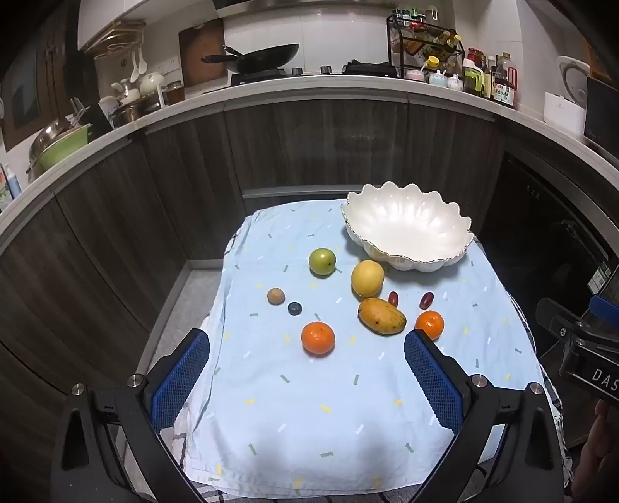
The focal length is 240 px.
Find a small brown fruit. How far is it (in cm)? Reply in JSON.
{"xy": [276, 296], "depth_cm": 38.1}
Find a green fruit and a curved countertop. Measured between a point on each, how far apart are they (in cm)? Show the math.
Green fruit: at (322, 262), depth ≈ 41.2 cm
Curved countertop: at (310, 87), depth ≈ 55.4 cm
Gap in the image plane ≈ 50.8 cm
Depth gap = 55.4 - 41.2 = 14.2 cm
Straight-line distance = sqrt(gap in the image plane^2 + depth gap^2) = sqrt(50.8^2 + 14.2^2) = 52.7 cm
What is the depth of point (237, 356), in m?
0.322
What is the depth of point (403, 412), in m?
0.243
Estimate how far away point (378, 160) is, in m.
0.727
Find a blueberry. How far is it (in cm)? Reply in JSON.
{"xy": [295, 308], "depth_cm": 37.1}
